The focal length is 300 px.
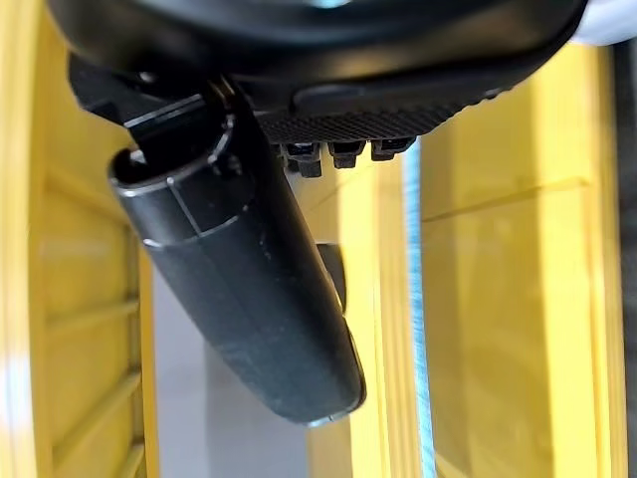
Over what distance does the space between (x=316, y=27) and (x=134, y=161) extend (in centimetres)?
4.2

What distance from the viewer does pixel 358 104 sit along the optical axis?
65 mm

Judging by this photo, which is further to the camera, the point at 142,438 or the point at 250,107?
the point at 142,438

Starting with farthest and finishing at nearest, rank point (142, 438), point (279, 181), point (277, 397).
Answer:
point (142, 438) → point (277, 397) → point (279, 181)

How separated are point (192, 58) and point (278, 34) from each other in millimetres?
16

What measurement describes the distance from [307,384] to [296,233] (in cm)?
5.2

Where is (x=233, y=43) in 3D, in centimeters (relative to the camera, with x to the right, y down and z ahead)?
(-1.4, -3.5, 5.0)

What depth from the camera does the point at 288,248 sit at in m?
0.074

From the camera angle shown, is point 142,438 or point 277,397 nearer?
point 277,397

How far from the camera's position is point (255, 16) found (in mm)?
47

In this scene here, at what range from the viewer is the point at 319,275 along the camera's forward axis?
0.087 m

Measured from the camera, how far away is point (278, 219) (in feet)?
0.231

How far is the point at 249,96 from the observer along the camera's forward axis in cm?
6.4

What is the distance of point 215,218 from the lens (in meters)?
0.062

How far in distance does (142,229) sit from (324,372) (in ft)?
0.227

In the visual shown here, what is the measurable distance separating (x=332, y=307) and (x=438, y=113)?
2.37 inches

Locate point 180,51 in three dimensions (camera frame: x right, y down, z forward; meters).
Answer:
(-0.024, -0.034, 0.052)

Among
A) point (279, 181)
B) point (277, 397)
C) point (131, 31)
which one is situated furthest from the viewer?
point (277, 397)

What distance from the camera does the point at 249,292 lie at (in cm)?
7.3

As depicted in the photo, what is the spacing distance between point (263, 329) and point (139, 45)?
2.57 inches

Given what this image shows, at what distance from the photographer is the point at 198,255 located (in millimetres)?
64

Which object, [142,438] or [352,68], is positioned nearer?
[352,68]

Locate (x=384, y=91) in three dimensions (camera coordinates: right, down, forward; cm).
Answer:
(1.3, -3.2, 6.0)
